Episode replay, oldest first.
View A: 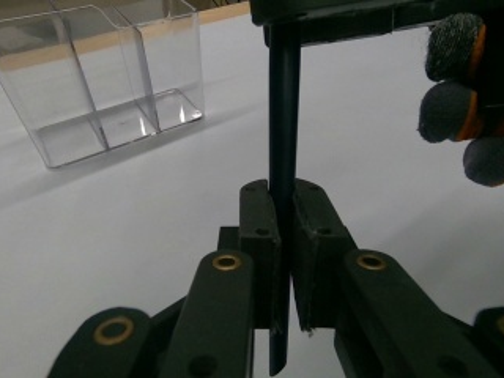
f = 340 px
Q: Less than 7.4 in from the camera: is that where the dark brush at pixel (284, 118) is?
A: yes
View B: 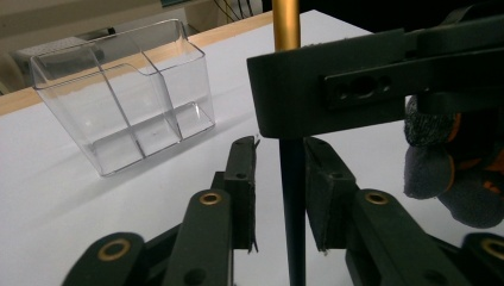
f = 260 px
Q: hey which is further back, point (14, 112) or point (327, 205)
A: Of point (14, 112) and point (327, 205), the one farther from the camera is point (14, 112).
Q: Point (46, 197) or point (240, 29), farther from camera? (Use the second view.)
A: Ranking point (46, 197) and point (240, 29) by depth, the farther comes out as point (240, 29).
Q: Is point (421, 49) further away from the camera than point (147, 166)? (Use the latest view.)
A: no
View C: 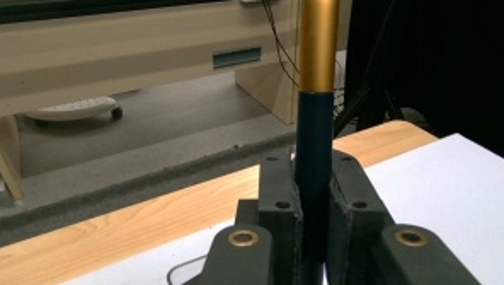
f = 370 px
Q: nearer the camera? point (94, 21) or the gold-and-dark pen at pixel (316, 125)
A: Of the gold-and-dark pen at pixel (316, 125) and point (94, 21), the one nearer the lens is the gold-and-dark pen at pixel (316, 125).
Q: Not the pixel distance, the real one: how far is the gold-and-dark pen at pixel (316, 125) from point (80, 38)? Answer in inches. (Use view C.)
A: Going straight from the gold-and-dark pen at pixel (316, 125) to point (80, 38) covers 50.3 in.
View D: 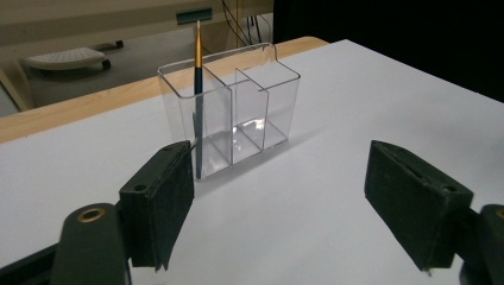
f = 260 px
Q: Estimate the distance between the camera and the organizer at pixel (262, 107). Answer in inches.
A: Looking through the camera, the organizer at pixel (262, 107) is about 9.8 in away.
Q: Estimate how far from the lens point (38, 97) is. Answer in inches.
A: In this image, the depth of point (38, 97) is roughly 54.1 in.
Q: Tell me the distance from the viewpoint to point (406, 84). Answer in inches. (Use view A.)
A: Point (406, 84) is at a depth of 13.3 in.
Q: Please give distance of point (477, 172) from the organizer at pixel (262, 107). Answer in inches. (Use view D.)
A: Going straight from point (477, 172) to the organizer at pixel (262, 107) covers 10.1 in.
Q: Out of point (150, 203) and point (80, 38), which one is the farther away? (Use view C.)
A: Of point (150, 203) and point (80, 38), the one farther from the camera is point (80, 38).
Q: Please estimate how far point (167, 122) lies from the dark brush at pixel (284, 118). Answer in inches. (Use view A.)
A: Straight-line distance, point (167, 122) to the dark brush at pixel (284, 118): 8.0 in.
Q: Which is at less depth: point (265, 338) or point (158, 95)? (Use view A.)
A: Looking at point (265, 338) and point (158, 95), the camera sits closer to point (265, 338).
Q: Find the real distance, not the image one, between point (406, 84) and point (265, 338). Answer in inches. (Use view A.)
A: Point (406, 84) and point (265, 338) sit about 11.3 in from each other.
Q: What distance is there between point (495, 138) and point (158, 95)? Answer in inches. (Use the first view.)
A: A string stretched from point (495, 138) to point (158, 95) would measure 8.1 in.
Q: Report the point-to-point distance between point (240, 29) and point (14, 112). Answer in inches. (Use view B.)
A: Taking depth into account, point (240, 29) and point (14, 112) are 15.3 in apart.
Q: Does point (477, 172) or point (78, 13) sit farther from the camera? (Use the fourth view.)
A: Comparing how far point (477, 172) and point (78, 13) are from the camera, the farther is point (78, 13).
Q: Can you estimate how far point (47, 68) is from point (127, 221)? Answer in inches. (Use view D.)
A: The actual distance between point (127, 221) and point (47, 68) is close to 74.2 in.
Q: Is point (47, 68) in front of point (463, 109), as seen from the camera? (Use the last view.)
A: no
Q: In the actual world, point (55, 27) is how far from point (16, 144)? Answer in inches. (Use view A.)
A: A string stretched from point (55, 27) to point (16, 144) would measure 4.6 in.
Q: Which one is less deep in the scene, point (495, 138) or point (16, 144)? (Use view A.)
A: Point (495, 138) and point (16, 144) differ in depth, and the closer of them is point (495, 138).
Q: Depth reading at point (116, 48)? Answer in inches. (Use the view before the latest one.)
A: The depth of point (116, 48) is 49.6 in.
